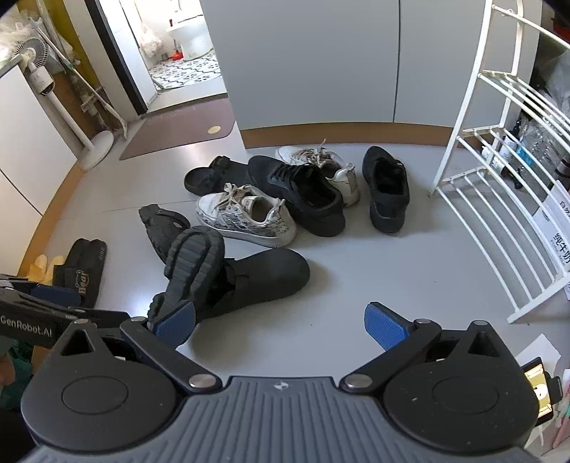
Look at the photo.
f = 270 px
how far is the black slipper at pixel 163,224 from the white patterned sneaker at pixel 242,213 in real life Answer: I'd say 213 mm.
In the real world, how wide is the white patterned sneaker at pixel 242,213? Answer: 132 mm
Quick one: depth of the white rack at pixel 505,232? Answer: About 551 mm.
